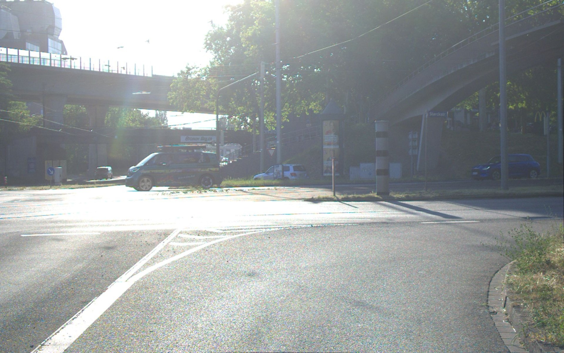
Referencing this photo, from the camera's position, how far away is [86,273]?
1298 centimetres

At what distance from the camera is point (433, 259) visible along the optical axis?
15.0 m

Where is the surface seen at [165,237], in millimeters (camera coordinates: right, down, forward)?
(-2118, 1190, 18626)

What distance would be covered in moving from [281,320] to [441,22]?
68906 mm

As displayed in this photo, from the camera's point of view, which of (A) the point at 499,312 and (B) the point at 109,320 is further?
(A) the point at 499,312

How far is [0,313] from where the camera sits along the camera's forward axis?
9740 mm

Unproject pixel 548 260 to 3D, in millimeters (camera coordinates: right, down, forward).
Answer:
(3271, 1059, 12268)

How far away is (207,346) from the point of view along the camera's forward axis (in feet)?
26.6

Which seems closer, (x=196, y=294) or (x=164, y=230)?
(x=196, y=294)

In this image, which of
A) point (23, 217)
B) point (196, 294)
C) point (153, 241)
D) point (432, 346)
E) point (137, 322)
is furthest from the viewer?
point (23, 217)

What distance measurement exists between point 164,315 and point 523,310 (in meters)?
3.39

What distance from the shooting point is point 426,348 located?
26.8ft

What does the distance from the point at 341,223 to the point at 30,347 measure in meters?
14.5

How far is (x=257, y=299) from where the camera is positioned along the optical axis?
1080 cm

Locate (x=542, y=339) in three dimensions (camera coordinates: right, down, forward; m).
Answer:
(2.02, 1.28, 7.76)

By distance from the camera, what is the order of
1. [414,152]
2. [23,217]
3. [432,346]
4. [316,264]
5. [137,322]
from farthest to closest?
[414,152]
[23,217]
[316,264]
[137,322]
[432,346]

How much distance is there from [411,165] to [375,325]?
65.8m

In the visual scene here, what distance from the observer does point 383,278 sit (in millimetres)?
12662

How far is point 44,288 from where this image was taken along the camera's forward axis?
11.6 metres

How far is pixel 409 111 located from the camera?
77668 mm

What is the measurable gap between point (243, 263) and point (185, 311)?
4.52 meters

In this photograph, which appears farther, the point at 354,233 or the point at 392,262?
the point at 354,233

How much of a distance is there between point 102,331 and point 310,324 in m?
1.87
